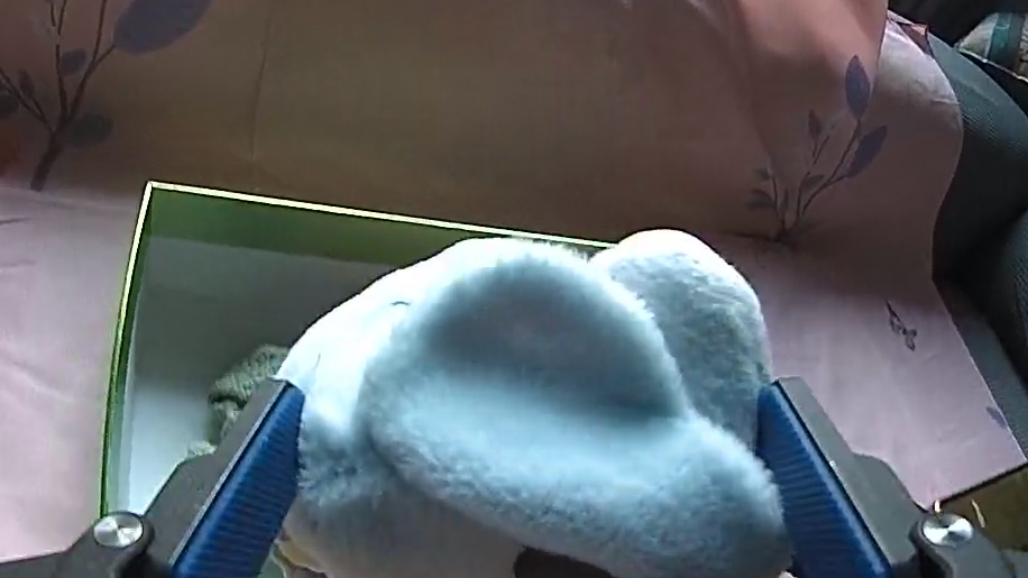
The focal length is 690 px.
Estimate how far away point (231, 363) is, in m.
0.303
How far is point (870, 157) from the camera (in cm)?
60.6
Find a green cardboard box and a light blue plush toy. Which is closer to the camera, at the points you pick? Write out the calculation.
Green cardboard box: at (230, 274), depth ≈ 31.7 cm
Light blue plush toy: at (504, 396), depth ≈ 10.5 cm
Comparison: 10.5 < 31.7
Answer: light blue plush toy
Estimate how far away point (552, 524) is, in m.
0.094
